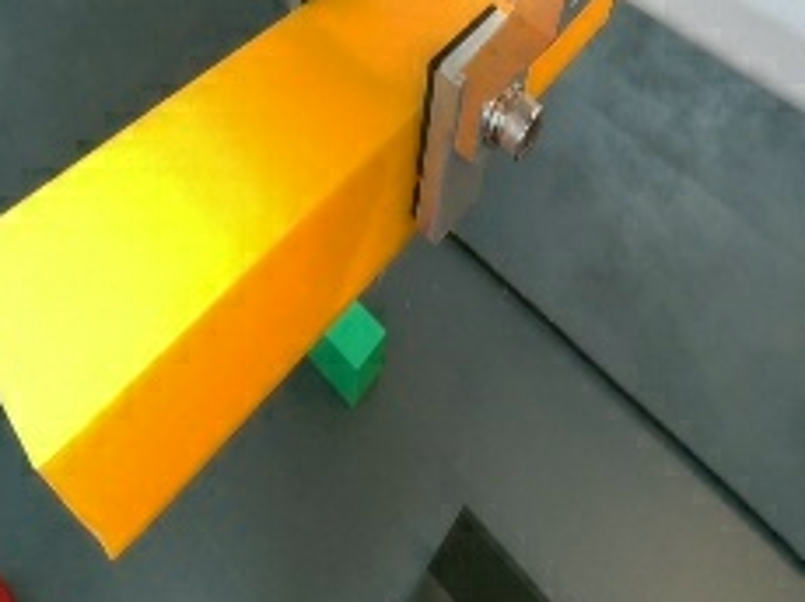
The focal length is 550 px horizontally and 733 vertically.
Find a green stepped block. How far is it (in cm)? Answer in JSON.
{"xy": [348, 355], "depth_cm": 35.8}
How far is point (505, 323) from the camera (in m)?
0.430
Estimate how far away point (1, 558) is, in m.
0.332
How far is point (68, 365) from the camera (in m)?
0.094
